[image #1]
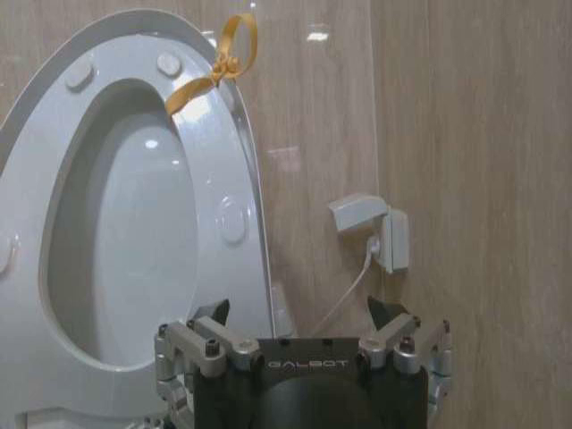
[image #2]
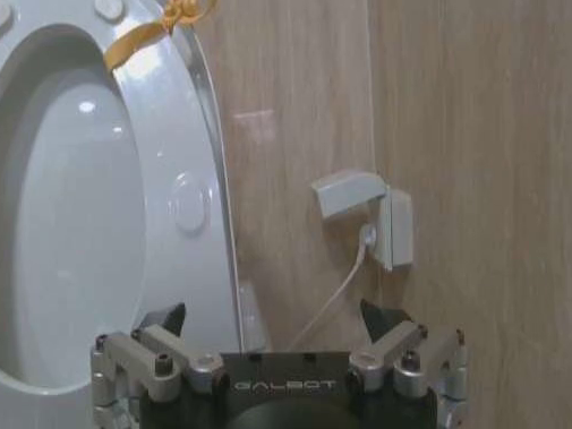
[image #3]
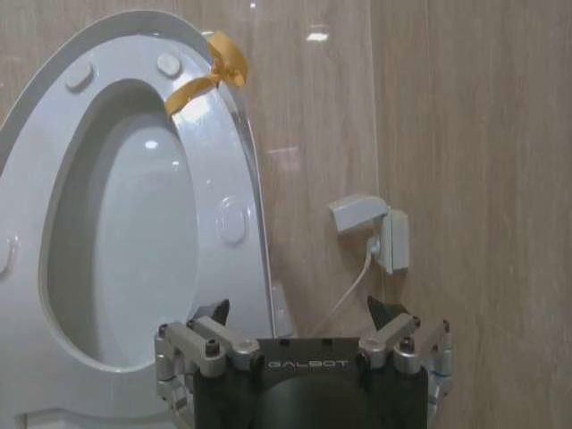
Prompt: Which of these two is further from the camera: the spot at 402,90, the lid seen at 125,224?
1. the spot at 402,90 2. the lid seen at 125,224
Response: 1. the spot at 402,90

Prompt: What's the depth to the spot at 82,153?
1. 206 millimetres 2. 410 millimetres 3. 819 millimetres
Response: 2. 410 millimetres

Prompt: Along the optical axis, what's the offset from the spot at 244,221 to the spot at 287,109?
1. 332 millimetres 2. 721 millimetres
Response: 1. 332 millimetres

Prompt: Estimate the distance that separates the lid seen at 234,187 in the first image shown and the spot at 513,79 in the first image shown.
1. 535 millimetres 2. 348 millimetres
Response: 2. 348 millimetres

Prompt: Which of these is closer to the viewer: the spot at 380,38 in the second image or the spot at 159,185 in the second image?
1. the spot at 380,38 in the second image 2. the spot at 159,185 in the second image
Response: 2. the spot at 159,185 in the second image

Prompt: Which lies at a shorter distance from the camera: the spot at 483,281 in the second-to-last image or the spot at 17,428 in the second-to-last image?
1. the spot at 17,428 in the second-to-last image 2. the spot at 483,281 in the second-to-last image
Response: 1. the spot at 17,428 in the second-to-last image

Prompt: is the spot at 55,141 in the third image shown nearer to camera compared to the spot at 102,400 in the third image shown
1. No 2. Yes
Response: 1. No

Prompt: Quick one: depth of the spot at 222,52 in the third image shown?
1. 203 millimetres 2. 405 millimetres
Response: 2. 405 millimetres

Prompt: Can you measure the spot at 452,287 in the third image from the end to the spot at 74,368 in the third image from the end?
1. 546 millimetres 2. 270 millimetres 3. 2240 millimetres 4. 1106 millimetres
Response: 1. 546 millimetres

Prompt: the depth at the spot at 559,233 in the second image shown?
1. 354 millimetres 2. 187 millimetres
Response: 1. 354 millimetres

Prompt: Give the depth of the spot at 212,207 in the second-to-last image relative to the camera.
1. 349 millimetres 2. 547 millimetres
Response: 1. 349 millimetres

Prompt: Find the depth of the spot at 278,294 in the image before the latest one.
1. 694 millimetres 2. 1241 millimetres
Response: 1. 694 millimetres

